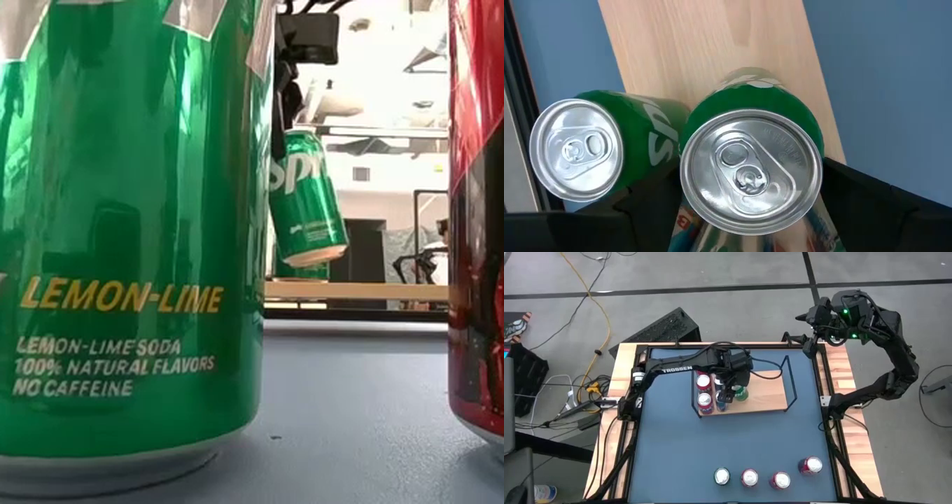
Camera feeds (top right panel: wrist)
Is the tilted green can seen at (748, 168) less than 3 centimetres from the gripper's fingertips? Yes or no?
yes
